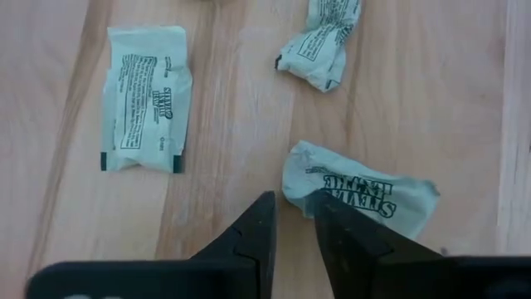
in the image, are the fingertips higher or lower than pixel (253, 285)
higher
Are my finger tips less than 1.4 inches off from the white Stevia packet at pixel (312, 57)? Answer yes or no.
no
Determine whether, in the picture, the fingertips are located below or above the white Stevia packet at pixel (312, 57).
below
